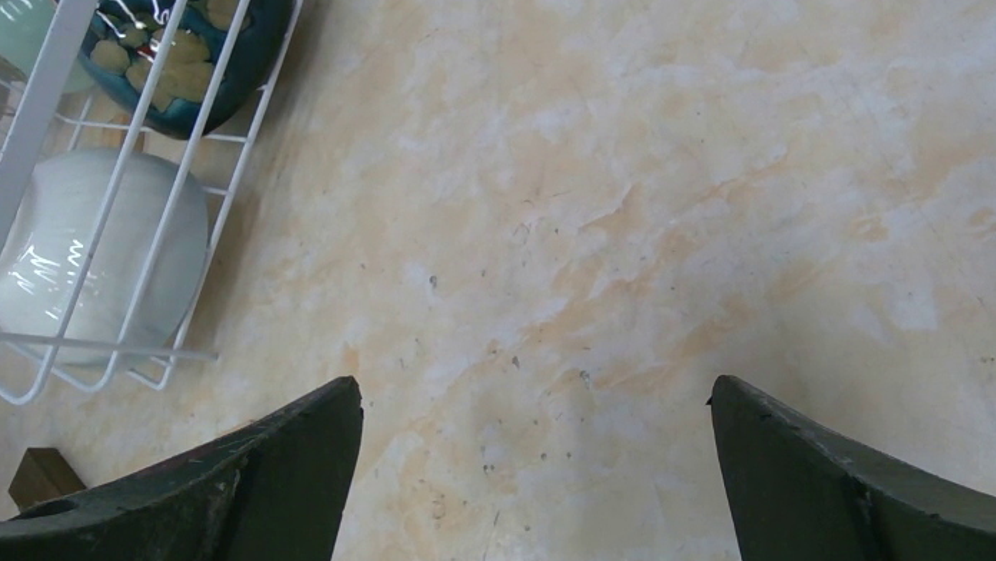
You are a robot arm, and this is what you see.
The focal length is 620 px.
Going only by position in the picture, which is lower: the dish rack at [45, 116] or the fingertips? The fingertips
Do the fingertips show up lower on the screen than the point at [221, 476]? No
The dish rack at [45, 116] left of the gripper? Yes
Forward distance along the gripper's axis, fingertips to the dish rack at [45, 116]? 0.120 meters
